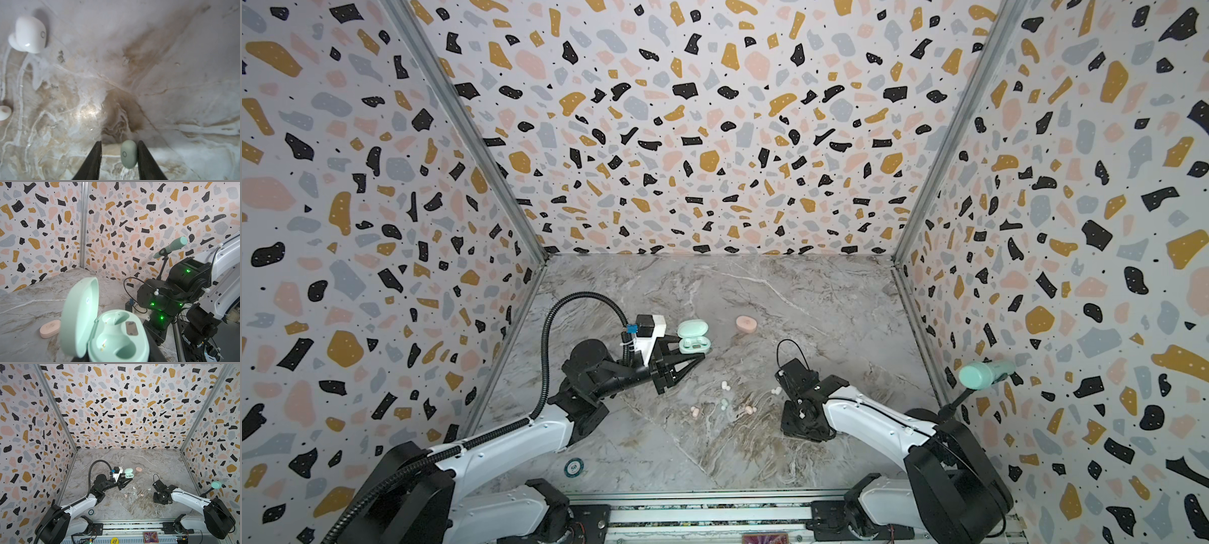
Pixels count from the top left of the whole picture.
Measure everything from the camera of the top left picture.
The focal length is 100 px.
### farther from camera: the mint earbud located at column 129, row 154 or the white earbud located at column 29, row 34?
the mint earbud

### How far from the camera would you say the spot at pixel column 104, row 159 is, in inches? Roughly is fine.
4 in

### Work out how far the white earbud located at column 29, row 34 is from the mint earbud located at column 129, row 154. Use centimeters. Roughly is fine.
11 cm

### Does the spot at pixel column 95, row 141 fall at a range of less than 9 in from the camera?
yep

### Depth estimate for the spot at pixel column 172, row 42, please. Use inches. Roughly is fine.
3 in

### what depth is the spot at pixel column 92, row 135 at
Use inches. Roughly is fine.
4 in

